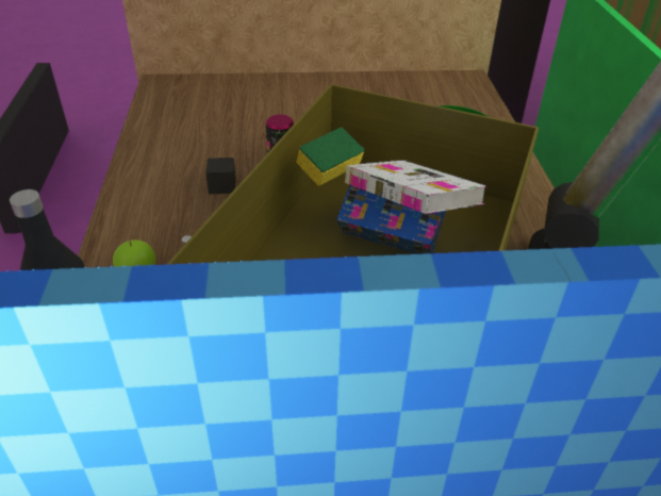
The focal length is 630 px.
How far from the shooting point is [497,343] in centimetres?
27.0

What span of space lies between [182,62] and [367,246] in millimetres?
798

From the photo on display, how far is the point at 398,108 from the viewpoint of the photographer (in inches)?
46.53

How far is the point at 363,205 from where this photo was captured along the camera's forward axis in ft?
3.523

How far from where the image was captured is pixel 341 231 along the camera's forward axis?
44.77 inches

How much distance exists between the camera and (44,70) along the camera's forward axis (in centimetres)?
242.2

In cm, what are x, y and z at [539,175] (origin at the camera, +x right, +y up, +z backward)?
(43.2, 15.1, -128.8)

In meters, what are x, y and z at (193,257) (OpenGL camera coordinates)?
(-0.189, -0.012, -0.875)

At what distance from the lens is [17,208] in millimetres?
700

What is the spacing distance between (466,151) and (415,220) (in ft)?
0.741

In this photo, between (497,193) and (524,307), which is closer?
(524,307)

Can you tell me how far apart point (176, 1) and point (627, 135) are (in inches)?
42.51

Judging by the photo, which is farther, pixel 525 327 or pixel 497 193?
pixel 497 193

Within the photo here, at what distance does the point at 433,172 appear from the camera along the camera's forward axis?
1.063 m

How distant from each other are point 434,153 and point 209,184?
1.441 feet

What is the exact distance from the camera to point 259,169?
0.999 metres

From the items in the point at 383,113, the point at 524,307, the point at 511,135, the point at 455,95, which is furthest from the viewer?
the point at 455,95
